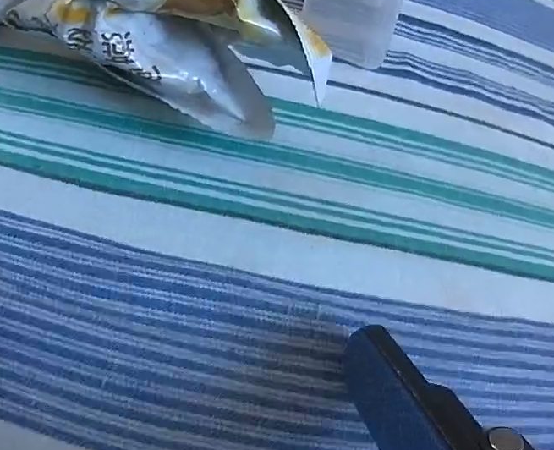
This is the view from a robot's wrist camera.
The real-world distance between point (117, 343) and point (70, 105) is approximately 3.0 inches.
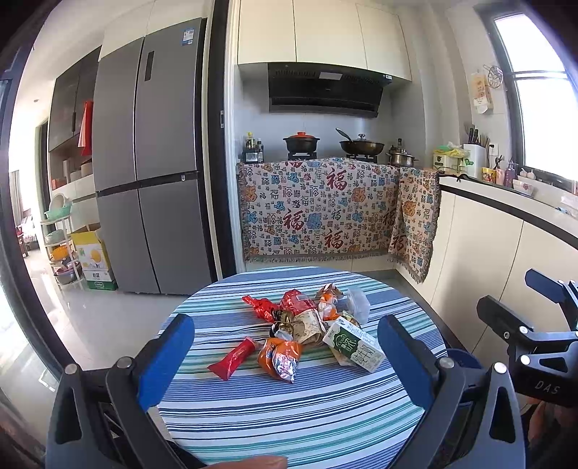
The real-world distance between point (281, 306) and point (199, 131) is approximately 36.7 inches.
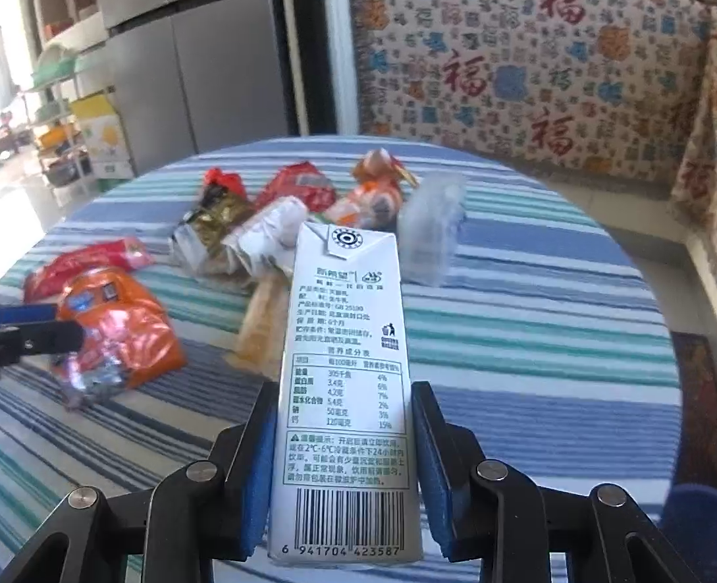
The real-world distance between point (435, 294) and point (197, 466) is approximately 8.3 inches.
